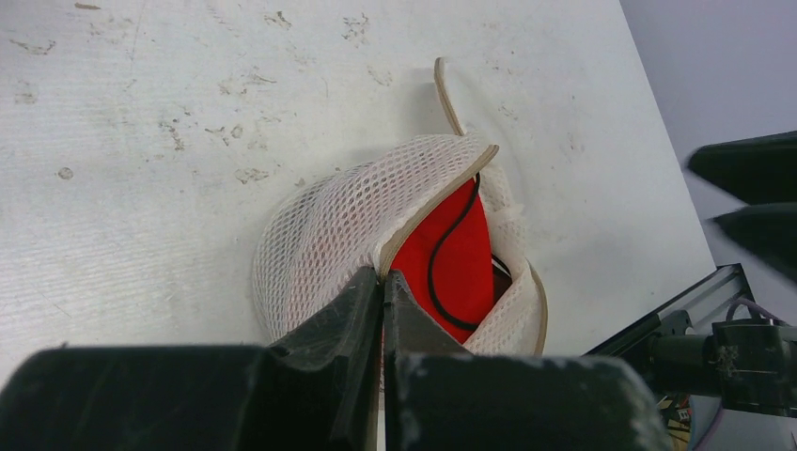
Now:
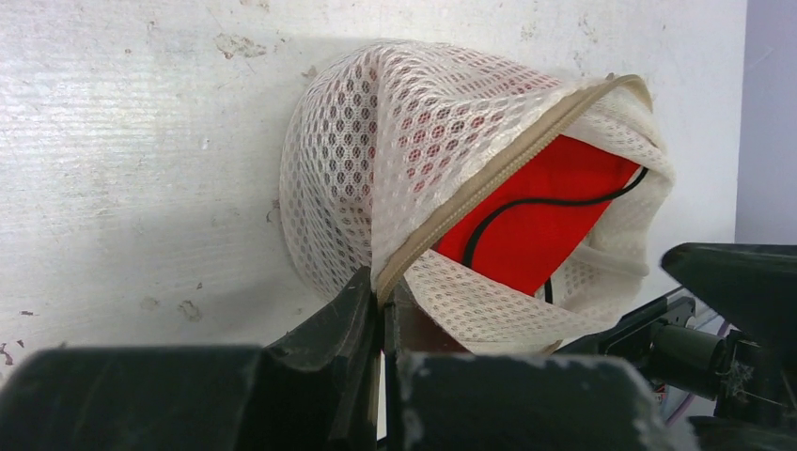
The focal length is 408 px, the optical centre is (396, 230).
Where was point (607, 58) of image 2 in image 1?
[530, 128]
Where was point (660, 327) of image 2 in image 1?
[654, 339]
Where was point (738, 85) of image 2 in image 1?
[660, 125]
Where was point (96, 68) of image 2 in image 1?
[163, 205]
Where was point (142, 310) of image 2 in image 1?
hidden
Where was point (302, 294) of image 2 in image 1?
hidden
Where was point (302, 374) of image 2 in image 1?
on the gripper
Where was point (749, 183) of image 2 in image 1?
[706, 200]
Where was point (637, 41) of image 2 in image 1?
[553, 111]
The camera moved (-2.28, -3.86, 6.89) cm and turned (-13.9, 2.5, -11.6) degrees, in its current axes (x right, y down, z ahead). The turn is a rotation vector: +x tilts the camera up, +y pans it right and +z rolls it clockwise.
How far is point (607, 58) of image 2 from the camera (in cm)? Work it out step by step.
In image 1: (530, 128)
Lens distortion: small
Corrected for the turn = (530, 128) rotated by (13.9, -2.5, 11.6) degrees = (551, 48)
Parallax in x = 551 - 607 = -56 px
Pixels from centre = 551 - 396 = 155 px
Depth = (focal length * move right - pixels from centre * move ahead) / parallax = (408 * (-2.28) - 155 * 6.89) / (-56) = (-930.24 - 1067.95) / (-56) = -1998.19 / (-56) = 35.7 cm
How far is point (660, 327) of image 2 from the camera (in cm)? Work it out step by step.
In image 1: (654, 339)
Lens distortion: small
Corrected for the turn = (654, 339) rotated by (13.9, -2.5, 11.6) degrees = (603, 281)
Parallax in x = 603 - 660 = -57 px
Pixels from centre = 603 - 396 = 207 px
Depth = (focal length * move right - pixels from centre * move ahead) / parallax = (408 * (-2.28) - 207 * 6.89) / (-57) = (-930.24 - 1426.23) / (-57) = -2356.47 / (-57) = 41.3 cm
